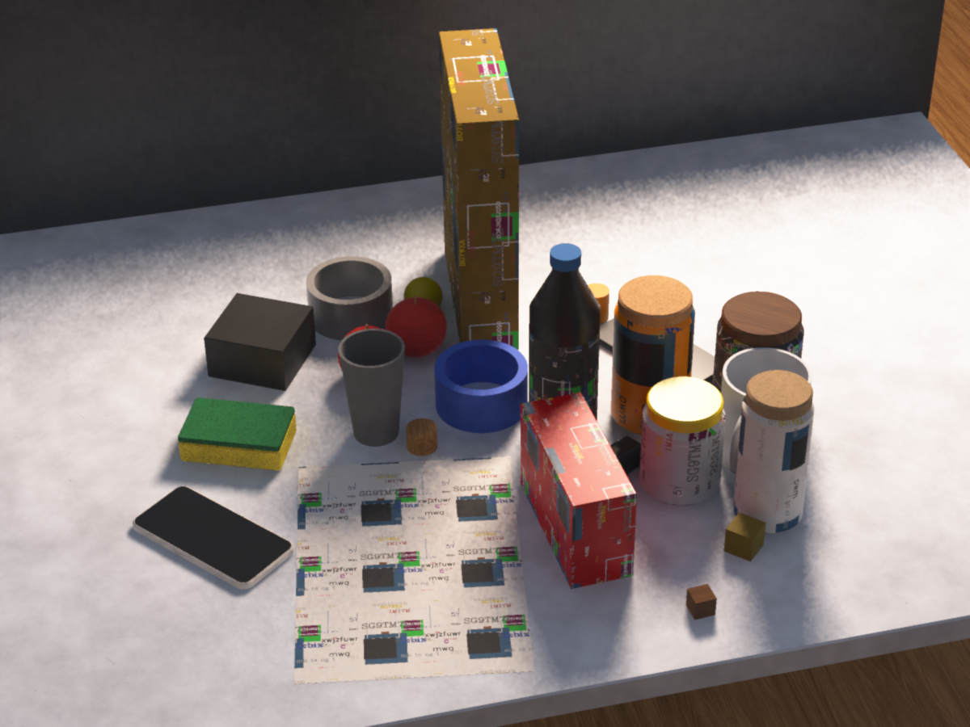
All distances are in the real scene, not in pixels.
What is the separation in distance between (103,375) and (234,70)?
1.328 feet

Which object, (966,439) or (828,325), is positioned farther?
(828,325)

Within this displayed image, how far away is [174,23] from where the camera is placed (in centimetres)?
219.1

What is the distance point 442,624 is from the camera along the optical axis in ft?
5.79

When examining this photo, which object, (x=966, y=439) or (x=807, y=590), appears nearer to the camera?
(x=807, y=590)

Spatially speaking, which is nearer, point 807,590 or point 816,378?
point 807,590

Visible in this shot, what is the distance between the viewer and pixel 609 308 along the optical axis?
214.0 centimetres

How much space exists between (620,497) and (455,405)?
281mm

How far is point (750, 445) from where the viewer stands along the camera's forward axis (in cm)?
180.5

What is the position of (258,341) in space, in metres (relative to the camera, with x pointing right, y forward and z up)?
(-0.235, 2.030, 0.023)

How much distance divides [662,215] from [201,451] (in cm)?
66.9

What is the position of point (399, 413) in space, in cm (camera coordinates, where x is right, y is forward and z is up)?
(-8.6, 196.8, -5.0)

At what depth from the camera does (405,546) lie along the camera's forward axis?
1850mm

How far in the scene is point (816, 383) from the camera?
2.05m

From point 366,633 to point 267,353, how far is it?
385mm

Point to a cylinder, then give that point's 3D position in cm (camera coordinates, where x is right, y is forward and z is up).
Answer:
(421, 437), at (-6.3, 194.4, -7.3)

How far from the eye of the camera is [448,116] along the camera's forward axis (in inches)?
80.19

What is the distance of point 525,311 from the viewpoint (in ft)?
7.08
